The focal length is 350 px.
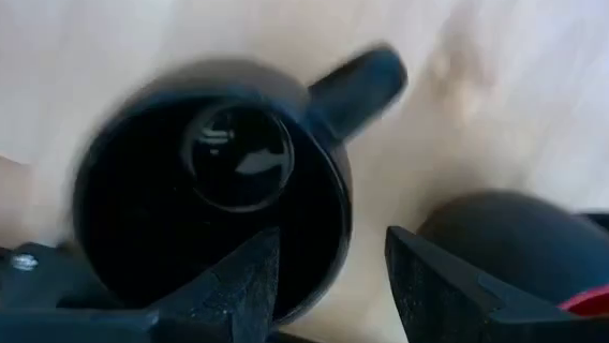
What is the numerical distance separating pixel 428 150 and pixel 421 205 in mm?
37

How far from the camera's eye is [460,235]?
6.89 inches

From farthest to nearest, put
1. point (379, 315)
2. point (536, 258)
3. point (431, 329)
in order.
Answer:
point (379, 315) > point (536, 258) > point (431, 329)

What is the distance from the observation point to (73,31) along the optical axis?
0.582 ft

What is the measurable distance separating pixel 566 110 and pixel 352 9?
0.154 m

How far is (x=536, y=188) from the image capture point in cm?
23.8

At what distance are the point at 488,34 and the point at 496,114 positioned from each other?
4.8 cm

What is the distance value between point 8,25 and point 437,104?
9.33 inches

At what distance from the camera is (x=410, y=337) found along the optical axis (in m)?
0.088

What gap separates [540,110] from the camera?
22.2 cm

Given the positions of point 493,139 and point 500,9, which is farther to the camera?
point 493,139

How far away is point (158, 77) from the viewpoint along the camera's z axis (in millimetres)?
188

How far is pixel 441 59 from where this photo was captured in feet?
0.671

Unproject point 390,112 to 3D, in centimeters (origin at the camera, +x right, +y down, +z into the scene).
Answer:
(5.2, -3.6, 21.0)

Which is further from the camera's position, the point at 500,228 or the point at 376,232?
the point at 376,232

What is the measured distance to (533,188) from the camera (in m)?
0.238

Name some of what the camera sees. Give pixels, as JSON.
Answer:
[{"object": "black mug", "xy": [210, 206]}, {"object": "handle", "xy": [360, 78]}]

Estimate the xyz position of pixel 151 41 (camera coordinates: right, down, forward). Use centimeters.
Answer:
(-8.1, -6.9, 18.4)
